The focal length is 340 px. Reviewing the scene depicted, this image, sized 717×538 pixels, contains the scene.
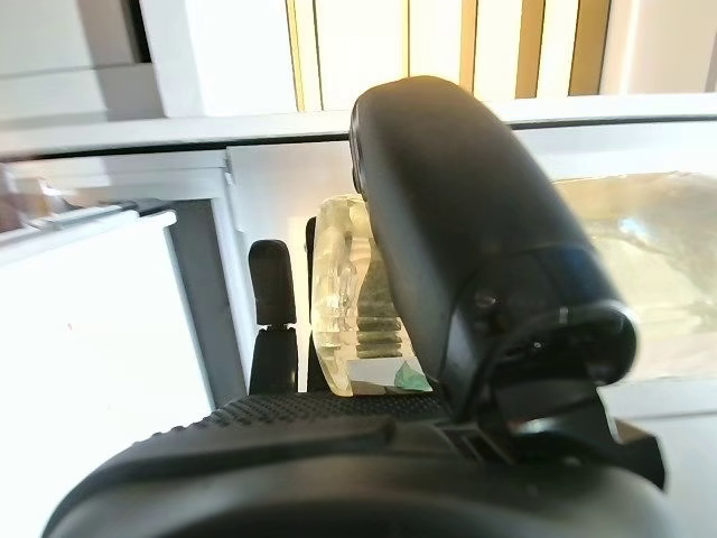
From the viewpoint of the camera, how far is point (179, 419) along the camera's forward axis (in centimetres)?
57.9

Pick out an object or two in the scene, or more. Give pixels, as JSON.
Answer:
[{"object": "bottle", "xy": [353, 304]}]
